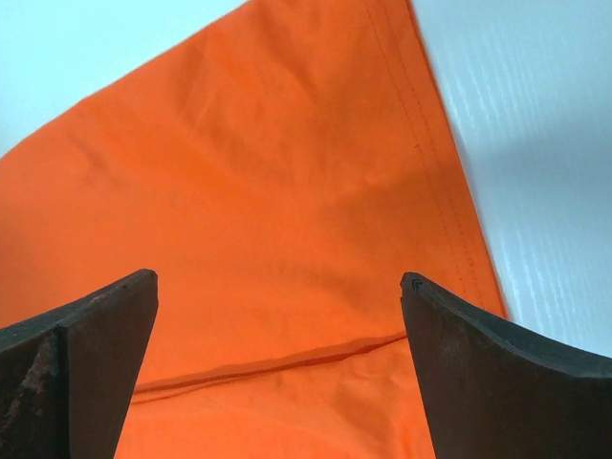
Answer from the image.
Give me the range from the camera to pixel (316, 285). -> about 0.235 m
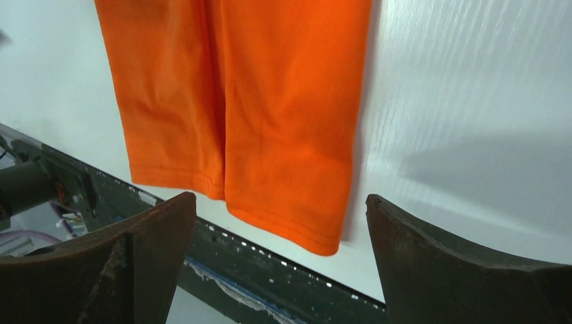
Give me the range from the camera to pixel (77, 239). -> about 0.083 m
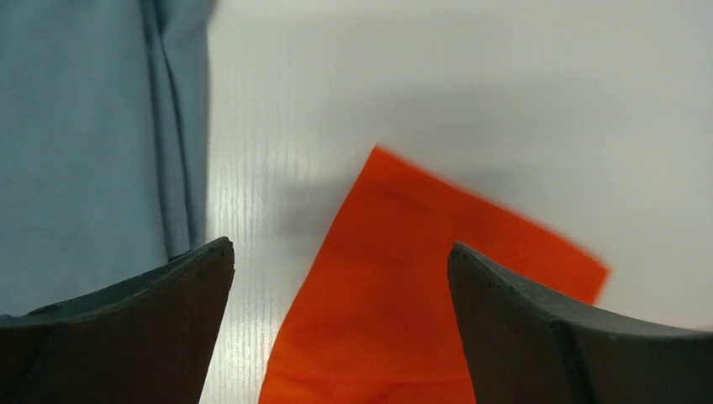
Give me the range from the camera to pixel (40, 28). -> about 0.165 m
